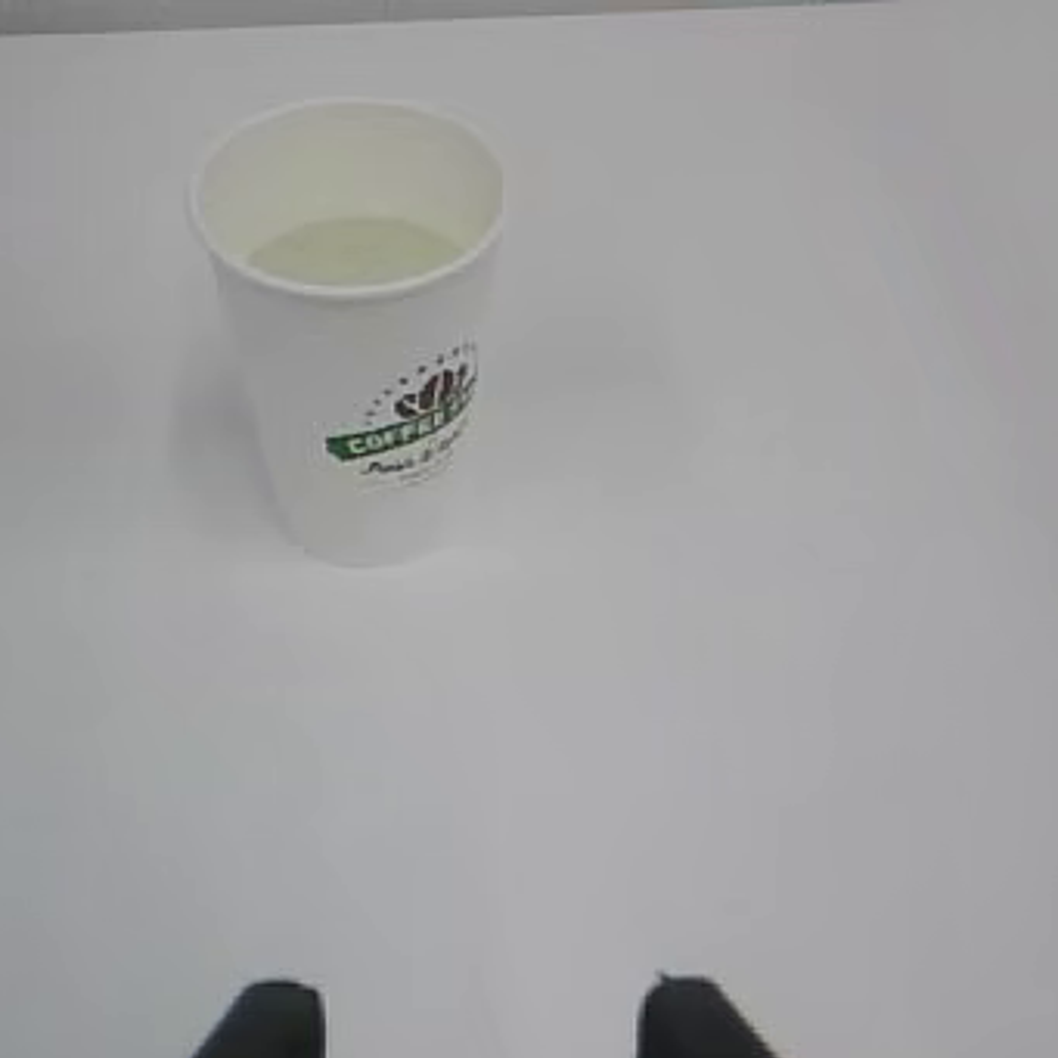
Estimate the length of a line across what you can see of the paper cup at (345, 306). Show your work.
Actual span ~ 13.3 cm
Edge pixels: (345, 103), (345, 563)
Span in pixels = 563 - 103 = 460 px
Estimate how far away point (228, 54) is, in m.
0.663
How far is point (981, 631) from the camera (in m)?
0.461
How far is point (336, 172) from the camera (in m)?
0.448
